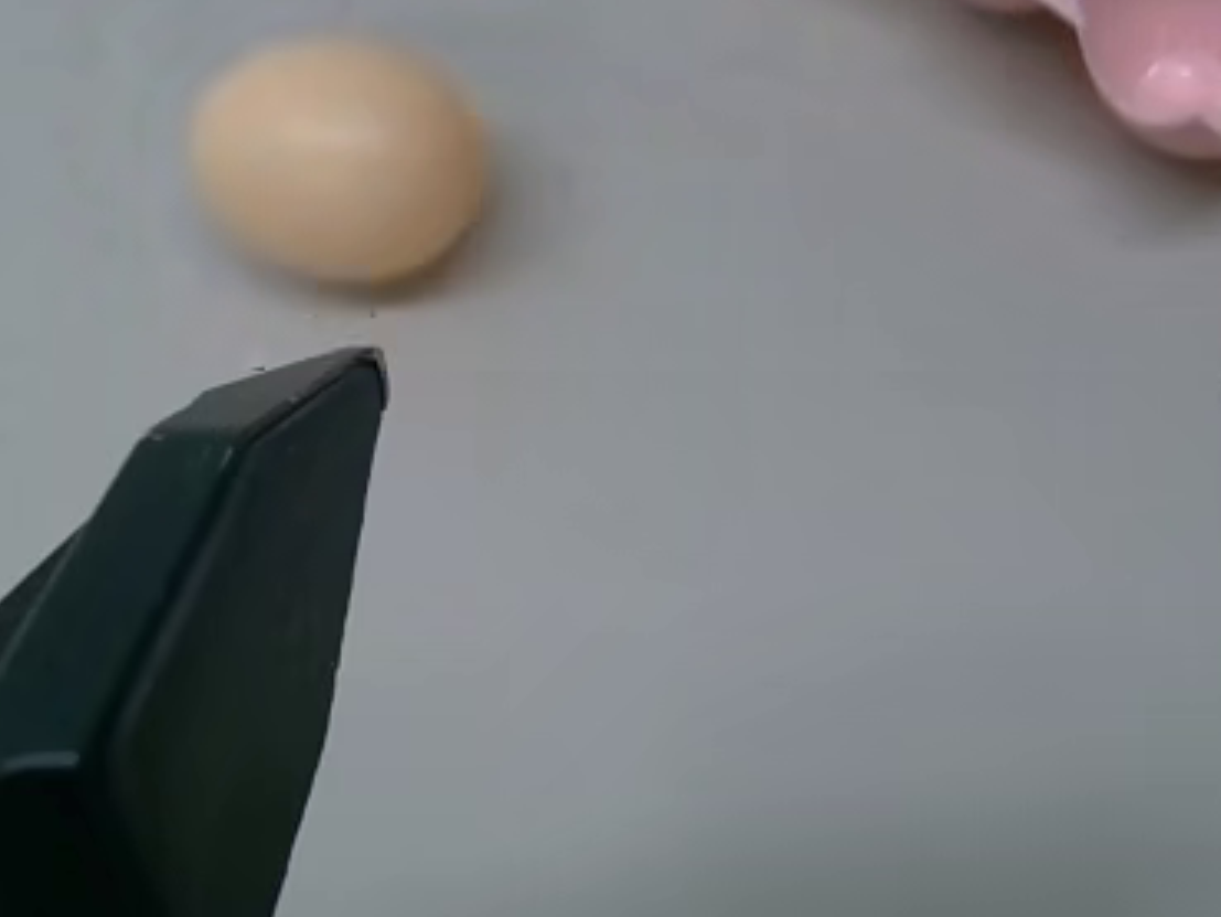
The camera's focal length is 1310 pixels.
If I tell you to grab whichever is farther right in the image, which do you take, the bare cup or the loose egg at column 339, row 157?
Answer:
The bare cup
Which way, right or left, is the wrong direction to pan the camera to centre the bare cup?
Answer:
Left
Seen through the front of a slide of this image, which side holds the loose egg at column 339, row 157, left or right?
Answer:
Left
